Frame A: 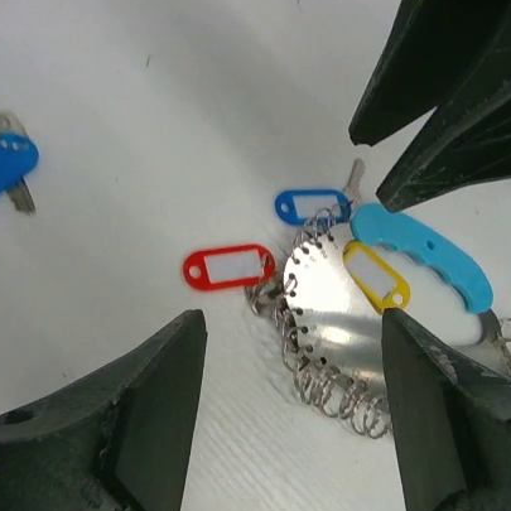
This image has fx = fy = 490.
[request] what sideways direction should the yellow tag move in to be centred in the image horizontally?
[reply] left
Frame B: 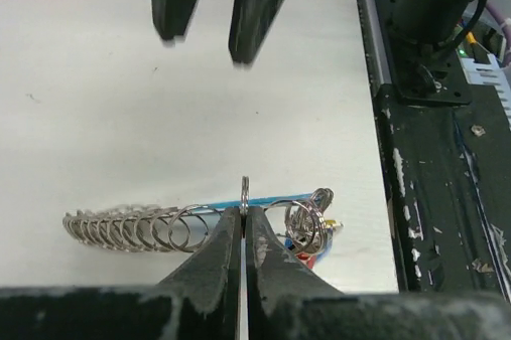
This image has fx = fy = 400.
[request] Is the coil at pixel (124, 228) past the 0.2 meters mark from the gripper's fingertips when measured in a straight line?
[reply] nope
